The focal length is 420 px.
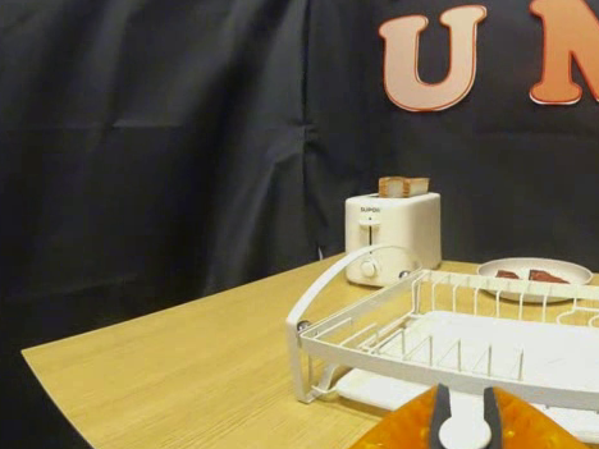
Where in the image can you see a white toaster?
(392, 237)

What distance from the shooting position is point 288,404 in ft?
1.151

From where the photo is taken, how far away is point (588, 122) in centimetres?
67.4

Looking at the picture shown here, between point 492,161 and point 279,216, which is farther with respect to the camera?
point 279,216

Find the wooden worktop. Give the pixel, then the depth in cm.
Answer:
(196, 372), 43.4 cm

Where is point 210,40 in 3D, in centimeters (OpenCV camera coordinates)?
(-27.7, -53.0, 99.5)

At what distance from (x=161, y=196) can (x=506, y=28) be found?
913 mm

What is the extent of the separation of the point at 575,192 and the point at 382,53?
64.2 centimetres

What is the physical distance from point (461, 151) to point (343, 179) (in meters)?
0.342

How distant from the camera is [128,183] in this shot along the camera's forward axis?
928 millimetres

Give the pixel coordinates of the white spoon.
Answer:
[463, 434]

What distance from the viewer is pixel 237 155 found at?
1.077 m

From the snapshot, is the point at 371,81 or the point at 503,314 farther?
the point at 371,81

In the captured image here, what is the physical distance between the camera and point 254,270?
42.34 inches

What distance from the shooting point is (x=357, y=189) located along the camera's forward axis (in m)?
1.098

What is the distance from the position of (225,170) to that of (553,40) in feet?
2.810

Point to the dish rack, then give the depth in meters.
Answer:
[554,344], 0.371 meters

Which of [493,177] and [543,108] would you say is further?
[493,177]

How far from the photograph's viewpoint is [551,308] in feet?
1.604

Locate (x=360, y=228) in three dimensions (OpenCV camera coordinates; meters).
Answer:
(0.096, 0.007, 0.659)

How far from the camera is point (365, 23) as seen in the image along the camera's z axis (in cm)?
103.6
